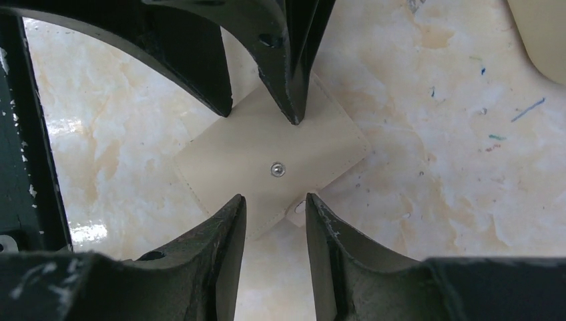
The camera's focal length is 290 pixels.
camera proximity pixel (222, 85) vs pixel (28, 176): pixel (222, 85)
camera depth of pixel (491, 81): 0.187 m
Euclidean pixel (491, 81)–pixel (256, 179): 0.168 m
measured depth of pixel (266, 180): 0.197 m
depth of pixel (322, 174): 0.194 m
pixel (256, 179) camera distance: 0.197 m
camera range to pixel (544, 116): 0.187 m
